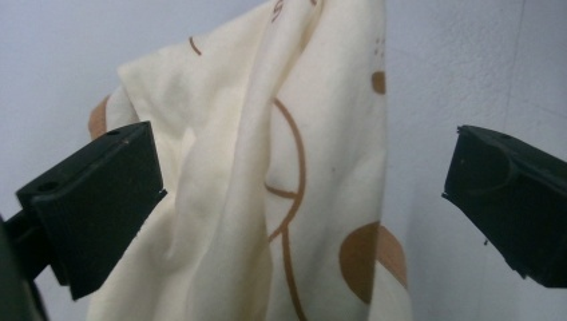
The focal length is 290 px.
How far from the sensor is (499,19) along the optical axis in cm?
19.9

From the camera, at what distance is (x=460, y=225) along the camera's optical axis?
0.144m

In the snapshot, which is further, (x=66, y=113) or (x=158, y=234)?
(x=66, y=113)

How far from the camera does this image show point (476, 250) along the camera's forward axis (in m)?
0.140

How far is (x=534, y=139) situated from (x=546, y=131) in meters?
0.011

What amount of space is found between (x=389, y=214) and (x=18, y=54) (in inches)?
8.63

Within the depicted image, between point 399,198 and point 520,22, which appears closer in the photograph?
point 399,198

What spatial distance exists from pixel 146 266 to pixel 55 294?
0.045 m

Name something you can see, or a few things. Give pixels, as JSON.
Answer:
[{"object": "cloth", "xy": [294, 166]}]

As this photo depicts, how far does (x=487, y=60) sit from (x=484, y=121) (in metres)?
0.046

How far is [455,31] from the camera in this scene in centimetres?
19.1

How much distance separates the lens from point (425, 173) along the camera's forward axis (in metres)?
0.152

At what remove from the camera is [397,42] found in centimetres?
18.4

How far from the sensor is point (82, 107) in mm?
152

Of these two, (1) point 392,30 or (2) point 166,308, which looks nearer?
(2) point 166,308

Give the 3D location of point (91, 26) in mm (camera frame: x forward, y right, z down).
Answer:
(172, -115, -81)

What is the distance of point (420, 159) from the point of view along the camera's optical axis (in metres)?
0.155

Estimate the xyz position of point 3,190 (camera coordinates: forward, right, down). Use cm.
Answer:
(13.4, -13.1, 1.4)
